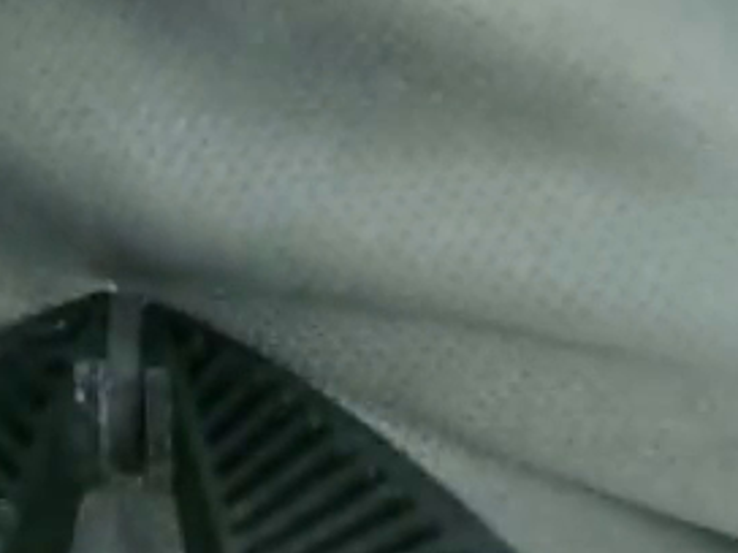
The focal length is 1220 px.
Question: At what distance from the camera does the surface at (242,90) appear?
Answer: 10.1 centimetres from the camera.

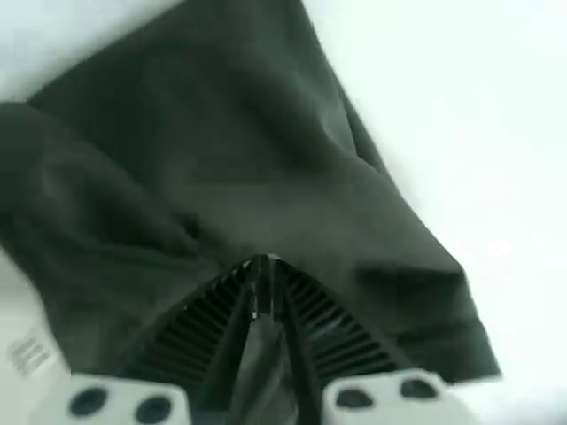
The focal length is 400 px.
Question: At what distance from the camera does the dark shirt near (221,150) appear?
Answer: 16.6 centimetres from the camera.

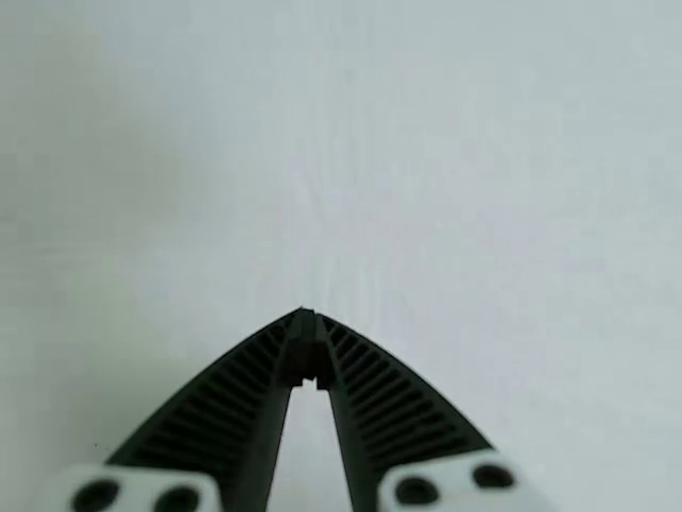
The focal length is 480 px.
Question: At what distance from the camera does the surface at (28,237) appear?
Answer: 25.6 centimetres from the camera.

